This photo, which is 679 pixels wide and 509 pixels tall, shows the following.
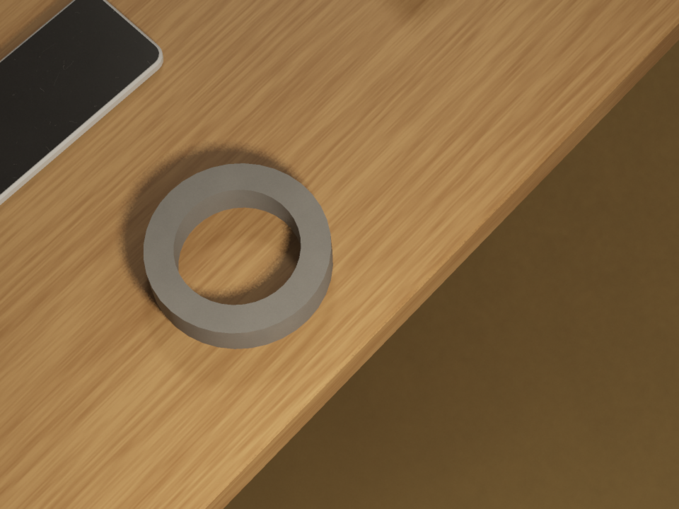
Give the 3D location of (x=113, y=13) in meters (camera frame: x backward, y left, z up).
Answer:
(-1.205, 0.145, 0.155)

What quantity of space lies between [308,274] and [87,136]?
18.0 centimetres

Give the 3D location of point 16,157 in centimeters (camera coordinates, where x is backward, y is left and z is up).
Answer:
(-116.2, 20.0, 6.0)

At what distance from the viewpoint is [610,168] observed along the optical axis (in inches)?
84.57

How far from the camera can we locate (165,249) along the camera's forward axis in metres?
1.113

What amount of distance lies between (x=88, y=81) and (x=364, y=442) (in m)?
0.911

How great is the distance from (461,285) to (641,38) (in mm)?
922

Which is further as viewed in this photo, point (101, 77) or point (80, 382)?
point (101, 77)

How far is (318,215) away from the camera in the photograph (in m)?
1.119

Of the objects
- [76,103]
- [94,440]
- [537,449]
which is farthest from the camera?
[537,449]

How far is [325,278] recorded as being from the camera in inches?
43.57

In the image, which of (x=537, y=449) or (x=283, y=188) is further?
(x=537, y=449)

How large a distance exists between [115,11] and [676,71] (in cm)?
113.2

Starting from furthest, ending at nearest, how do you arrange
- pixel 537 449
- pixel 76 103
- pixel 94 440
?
pixel 537 449 > pixel 76 103 > pixel 94 440

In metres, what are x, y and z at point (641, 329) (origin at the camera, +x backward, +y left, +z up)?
(-2.062, -0.332, -0.082)

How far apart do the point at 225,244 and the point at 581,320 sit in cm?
99.2

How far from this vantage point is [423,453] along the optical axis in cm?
201.1

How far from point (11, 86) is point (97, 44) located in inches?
2.41

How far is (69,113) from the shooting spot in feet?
3.852

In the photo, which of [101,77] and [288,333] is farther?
[101,77]

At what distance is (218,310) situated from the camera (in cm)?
109.5

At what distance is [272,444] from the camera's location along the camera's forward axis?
3.584 feet

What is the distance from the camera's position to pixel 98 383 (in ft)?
3.623
